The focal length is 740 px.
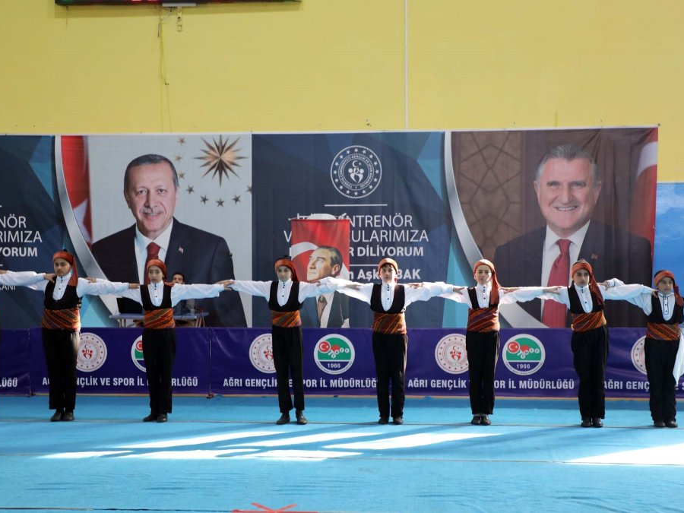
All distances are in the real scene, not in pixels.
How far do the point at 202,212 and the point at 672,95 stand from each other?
651 cm

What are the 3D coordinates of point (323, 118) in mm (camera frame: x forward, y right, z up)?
(10310, -261, 1920)

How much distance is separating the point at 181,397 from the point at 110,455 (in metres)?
2.86

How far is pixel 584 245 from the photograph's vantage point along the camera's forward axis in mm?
9682

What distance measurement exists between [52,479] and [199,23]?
23.0 ft

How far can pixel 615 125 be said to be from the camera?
1005cm

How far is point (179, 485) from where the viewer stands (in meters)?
5.24

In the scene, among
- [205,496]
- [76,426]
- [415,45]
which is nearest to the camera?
[205,496]

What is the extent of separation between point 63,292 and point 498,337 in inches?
178

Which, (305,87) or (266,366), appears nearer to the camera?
(266,366)

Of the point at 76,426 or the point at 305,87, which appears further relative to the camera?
the point at 305,87

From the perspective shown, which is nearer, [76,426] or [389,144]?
[76,426]

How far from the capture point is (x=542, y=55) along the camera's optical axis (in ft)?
33.2

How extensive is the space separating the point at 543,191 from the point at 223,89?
4.59 meters

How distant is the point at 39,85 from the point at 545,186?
7157 mm

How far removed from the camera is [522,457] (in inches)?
242

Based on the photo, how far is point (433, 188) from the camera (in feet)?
32.2

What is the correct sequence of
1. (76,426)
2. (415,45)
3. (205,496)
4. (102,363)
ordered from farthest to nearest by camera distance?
(415,45)
(102,363)
(76,426)
(205,496)

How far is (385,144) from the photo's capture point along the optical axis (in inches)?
389

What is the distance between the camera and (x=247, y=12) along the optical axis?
10318 millimetres

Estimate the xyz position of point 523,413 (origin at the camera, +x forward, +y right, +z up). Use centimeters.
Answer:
(814, 198, -171)

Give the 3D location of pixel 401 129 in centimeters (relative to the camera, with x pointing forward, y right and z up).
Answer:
(1021, 82, 175)

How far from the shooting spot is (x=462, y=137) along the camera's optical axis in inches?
385
